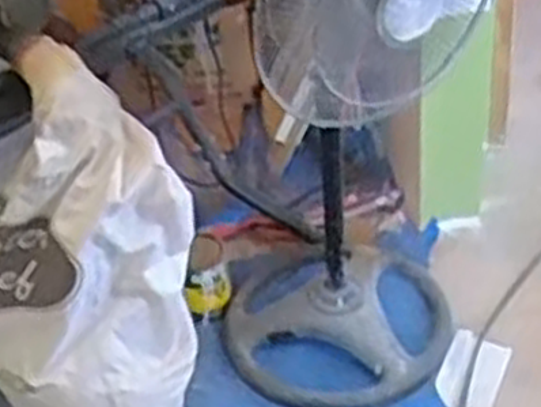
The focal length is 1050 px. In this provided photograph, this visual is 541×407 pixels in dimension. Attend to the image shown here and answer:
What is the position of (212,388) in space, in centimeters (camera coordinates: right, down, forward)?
(-9.8, 31.8, 186.7)

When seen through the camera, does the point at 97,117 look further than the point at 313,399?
No

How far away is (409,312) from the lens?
80.21 inches

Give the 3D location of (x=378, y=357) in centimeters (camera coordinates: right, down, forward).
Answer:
(19.6, 27.6, 191.7)

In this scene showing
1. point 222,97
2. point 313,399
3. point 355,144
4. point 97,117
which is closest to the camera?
point 97,117

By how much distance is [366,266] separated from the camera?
2145 mm

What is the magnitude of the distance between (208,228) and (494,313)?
636 millimetres

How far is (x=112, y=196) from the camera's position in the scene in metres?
1.59

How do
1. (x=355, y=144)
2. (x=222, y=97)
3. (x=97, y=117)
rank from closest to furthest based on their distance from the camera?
(x=97, y=117) → (x=355, y=144) → (x=222, y=97)

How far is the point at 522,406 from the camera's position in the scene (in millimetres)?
2028

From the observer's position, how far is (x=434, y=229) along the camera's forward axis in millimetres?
2245

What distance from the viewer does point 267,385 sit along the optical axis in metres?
1.91

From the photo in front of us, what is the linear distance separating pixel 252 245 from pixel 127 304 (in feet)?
1.90

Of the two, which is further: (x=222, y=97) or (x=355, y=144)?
(x=222, y=97)

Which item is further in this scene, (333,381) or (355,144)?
(355,144)

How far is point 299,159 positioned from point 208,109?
30.6cm

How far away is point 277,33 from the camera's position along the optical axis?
1.53 meters

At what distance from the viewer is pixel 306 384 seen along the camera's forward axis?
189.9cm

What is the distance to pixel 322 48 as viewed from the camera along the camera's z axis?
1.56 meters

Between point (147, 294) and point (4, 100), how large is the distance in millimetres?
382

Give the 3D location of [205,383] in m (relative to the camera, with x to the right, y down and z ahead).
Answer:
(-0.110, 0.309, 1.869)

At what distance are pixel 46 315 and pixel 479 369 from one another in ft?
2.63

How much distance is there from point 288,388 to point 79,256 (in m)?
0.47
